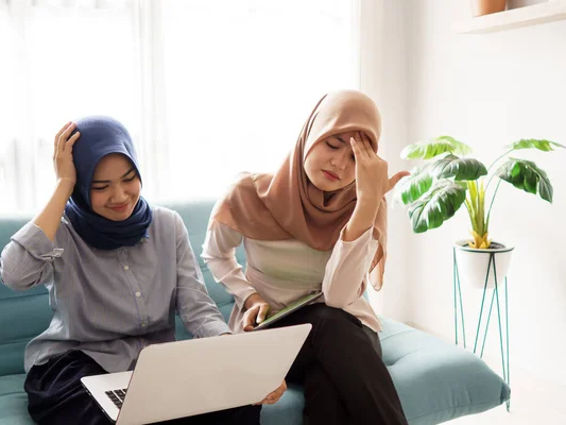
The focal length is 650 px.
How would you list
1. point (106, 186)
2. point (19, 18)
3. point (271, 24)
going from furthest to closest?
point (271, 24), point (19, 18), point (106, 186)

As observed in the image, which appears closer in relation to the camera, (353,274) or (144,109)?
(353,274)

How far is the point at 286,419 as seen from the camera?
5.50 feet

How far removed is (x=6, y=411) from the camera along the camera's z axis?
66.2 inches

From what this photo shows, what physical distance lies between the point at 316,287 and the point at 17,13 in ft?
5.00

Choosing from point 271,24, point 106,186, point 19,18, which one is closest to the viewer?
point 106,186

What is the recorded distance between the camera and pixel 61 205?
67.3 inches

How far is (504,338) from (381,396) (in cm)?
162

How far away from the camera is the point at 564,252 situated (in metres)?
2.65

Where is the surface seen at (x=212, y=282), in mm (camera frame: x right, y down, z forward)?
(-242, 240, 2238)

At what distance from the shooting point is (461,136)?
3119 millimetres

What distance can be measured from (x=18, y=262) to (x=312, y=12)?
6.60 ft

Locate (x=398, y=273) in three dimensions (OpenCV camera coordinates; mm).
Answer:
(628, 331, 3527)

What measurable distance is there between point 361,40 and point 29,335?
211cm

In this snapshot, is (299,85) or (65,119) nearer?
(65,119)

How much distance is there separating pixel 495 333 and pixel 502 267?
1.71 feet

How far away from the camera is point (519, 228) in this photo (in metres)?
2.83

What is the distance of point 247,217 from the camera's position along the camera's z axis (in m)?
1.92

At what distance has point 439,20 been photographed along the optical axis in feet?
10.5

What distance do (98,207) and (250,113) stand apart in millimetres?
1403

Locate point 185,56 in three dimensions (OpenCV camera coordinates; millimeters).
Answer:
(-428, -681, 2836)

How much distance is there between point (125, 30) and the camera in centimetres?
266

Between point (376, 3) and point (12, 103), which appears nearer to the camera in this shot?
point (12, 103)
